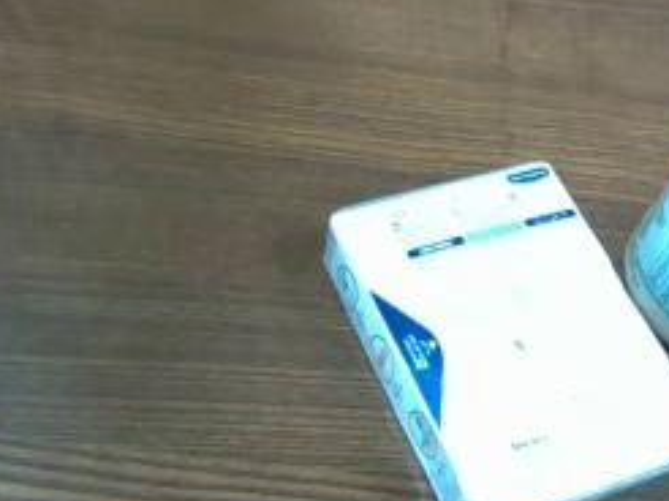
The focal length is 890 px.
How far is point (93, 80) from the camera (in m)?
0.33
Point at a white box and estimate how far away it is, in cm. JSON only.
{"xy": [547, 409], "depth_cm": 25.3}
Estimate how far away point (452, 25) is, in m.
0.36
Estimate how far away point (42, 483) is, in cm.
25.2
